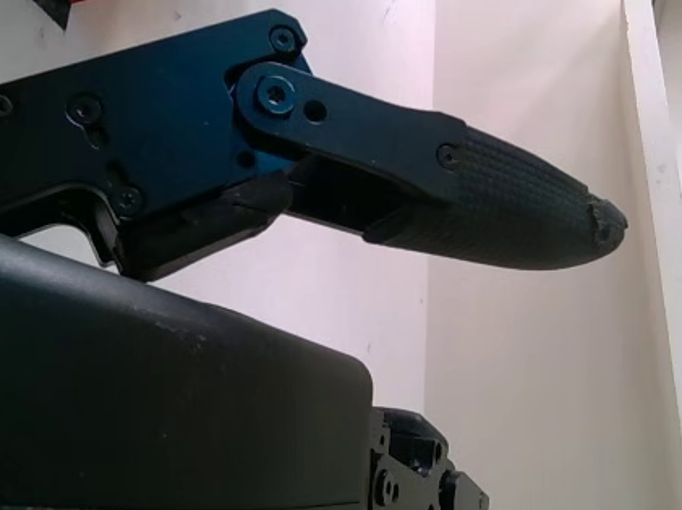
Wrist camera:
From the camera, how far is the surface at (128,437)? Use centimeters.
6.4 cm.
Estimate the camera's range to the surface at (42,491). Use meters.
0.058 m.
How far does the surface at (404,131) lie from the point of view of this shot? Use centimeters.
9.5 cm.
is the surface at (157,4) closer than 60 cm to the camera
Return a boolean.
True
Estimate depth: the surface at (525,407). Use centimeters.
72.7 cm.
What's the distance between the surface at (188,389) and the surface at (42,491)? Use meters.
0.017 m.
